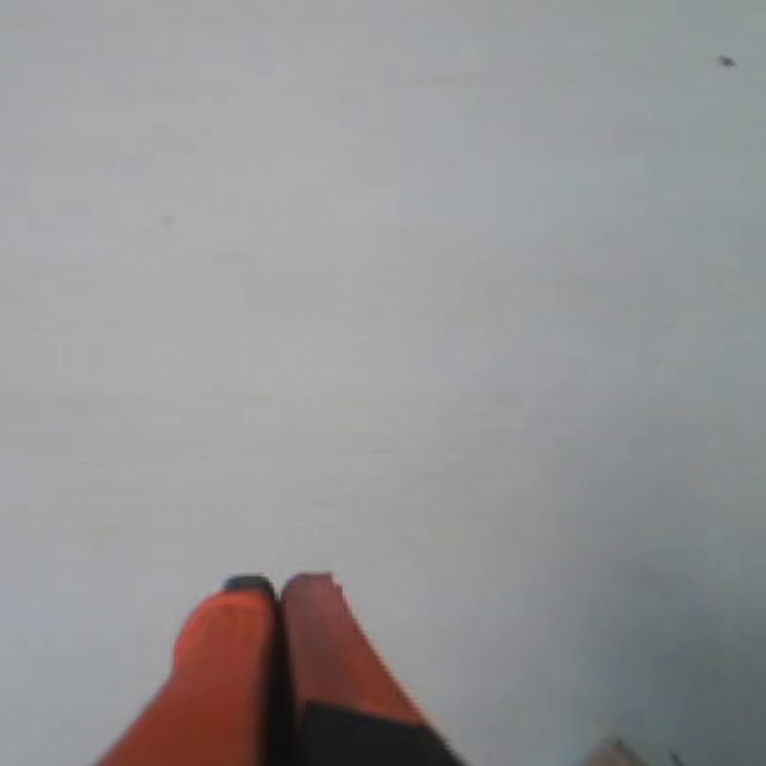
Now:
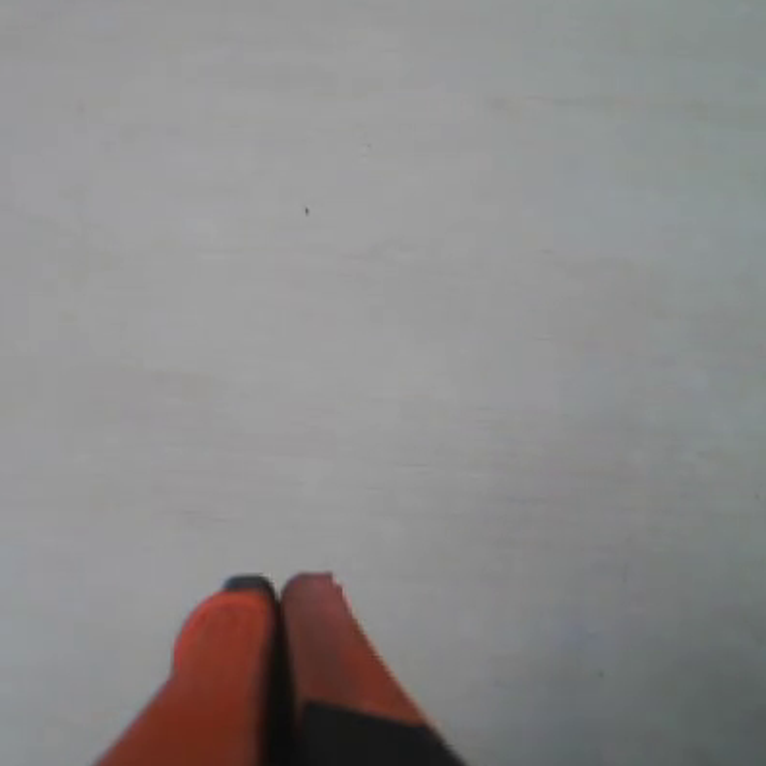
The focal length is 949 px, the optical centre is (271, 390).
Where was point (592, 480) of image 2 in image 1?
[485, 450]
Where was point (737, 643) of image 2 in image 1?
[638, 592]
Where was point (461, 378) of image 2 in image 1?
[349, 365]
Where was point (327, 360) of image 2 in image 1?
[216, 362]
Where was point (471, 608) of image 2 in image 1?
[375, 588]
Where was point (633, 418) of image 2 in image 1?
[520, 386]
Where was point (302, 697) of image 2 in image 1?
on the gripper
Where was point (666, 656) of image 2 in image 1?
[569, 613]
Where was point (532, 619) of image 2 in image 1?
[437, 592]
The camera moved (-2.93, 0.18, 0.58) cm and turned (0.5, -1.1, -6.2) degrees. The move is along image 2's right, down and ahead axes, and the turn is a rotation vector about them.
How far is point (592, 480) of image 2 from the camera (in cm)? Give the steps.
Same point in image 1: (485, 450)
Lens distortion: small
With the camera's turn undone = (485, 450) rotated by (-0.5, 1.1, 6.2) degrees = (496, 482)
Parallax in x = 496 - 592 = -96 px
Pixels from centre = 496 - 271 = 225 px
Depth = (focal length * move right - pixels from centre * move ahead) / parallax = (949 * (-2.93) - 225 * 0.58) / (-96) = (-2780.57 - 130.5) / (-96) = -2911.07 / (-96) = 30.3 cm
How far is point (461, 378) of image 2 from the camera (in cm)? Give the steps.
Same point in image 1: (349, 365)
Lens distortion: small
With the camera's turn undone = (349, 365) rotated by (-0.5, 1.1, 6.2) degrees = (369, 383)
Parallax in x = 369 - 461 = -92 px
Pixels from centre = 369 - 271 = 98 px
Depth = (focal length * move right - pixels from centre * move ahead) / parallax = (949 * (-2.93) - 98 * 0.58) / (-92) = (-2780.57 - 56.84) / (-92) = -2837.41 / (-92) = 30.8 cm
